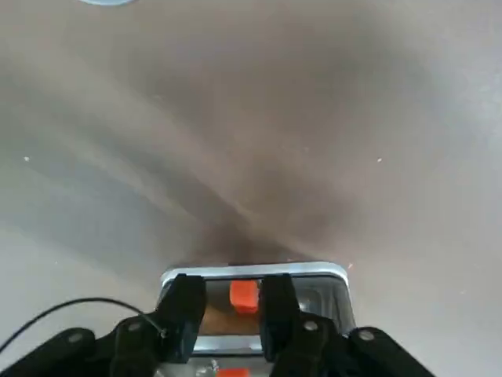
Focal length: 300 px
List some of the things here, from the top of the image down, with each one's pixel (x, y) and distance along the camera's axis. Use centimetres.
- silver metal tray: [321, 287]; 19.0 cm
- orange block: [243, 294]; 17.9 cm

